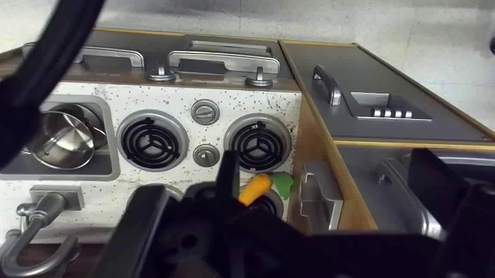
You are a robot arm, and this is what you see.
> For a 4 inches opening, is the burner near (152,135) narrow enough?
Nope
